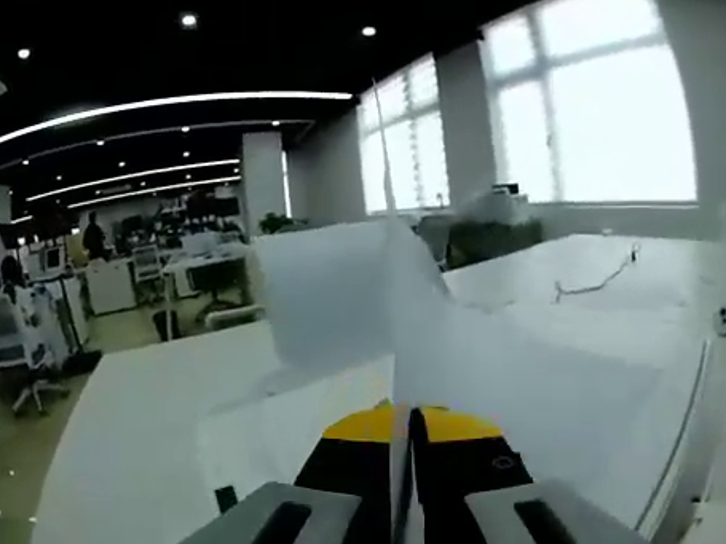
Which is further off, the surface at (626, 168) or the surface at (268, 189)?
The surface at (268, 189).
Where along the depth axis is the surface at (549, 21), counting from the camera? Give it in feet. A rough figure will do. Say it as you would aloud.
Six feet.
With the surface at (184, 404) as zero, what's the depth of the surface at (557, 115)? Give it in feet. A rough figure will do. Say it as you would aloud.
Five feet.
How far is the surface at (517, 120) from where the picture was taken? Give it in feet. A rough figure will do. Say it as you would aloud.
Eight feet.
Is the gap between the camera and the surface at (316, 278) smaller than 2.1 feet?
Yes.
